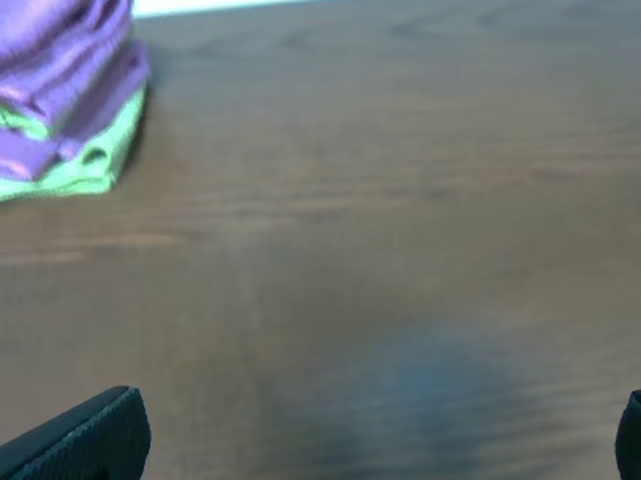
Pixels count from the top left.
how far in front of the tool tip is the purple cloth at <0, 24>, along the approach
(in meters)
0.26 m
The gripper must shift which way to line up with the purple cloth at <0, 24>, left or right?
left
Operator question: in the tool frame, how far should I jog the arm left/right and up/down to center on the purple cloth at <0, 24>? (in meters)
left: 0.23 m / up: 0.05 m
